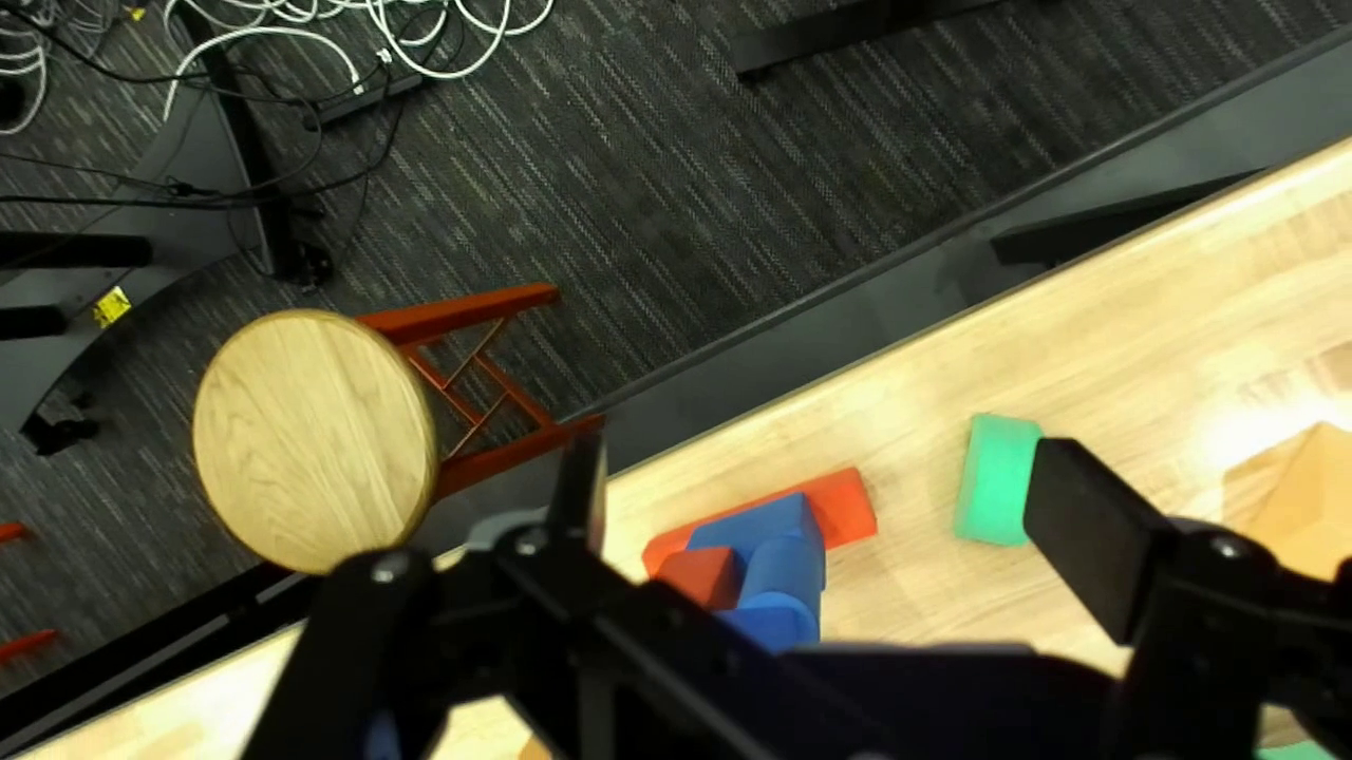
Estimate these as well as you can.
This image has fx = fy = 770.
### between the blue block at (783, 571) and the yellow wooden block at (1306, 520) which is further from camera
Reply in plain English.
Depth comparison of the blue block at (783, 571) and the yellow wooden block at (1306, 520): the farther is the yellow wooden block.

